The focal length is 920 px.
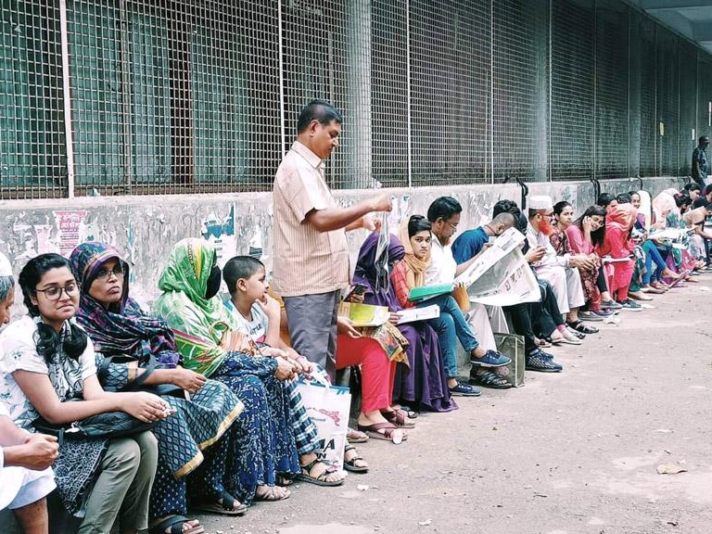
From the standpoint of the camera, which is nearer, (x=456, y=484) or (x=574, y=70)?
(x=456, y=484)

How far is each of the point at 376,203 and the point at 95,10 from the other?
2127mm

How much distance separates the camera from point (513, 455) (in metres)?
5.01

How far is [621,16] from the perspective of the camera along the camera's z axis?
589 inches

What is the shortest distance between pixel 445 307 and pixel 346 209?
186 cm

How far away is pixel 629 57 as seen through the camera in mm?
15348

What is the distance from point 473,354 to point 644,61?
11500 millimetres

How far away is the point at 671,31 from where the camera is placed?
18088 millimetres

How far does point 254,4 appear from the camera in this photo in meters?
6.54

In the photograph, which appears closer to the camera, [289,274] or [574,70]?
[289,274]

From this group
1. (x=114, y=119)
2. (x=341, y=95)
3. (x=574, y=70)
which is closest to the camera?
(x=114, y=119)

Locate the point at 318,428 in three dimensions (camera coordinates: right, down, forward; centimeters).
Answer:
(-19, 82, 465)

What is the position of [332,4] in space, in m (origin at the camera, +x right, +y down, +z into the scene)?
(-0.19, -2.16, 7.56)

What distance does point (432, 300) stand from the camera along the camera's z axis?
625 centimetres

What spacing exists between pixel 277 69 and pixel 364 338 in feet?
7.81

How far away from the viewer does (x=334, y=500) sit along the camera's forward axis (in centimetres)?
433

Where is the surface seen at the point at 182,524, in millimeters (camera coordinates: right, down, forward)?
(-729, 1079, 3868)

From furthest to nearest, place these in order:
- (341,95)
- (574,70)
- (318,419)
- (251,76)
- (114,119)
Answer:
1. (574,70)
2. (341,95)
3. (251,76)
4. (114,119)
5. (318,419)

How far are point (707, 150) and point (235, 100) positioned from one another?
18.3 meters

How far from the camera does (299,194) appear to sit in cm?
475

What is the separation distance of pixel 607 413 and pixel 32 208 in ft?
12.1

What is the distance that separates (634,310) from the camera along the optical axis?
1015 centimetres

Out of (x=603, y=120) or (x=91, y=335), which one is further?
(x=603, y=120)
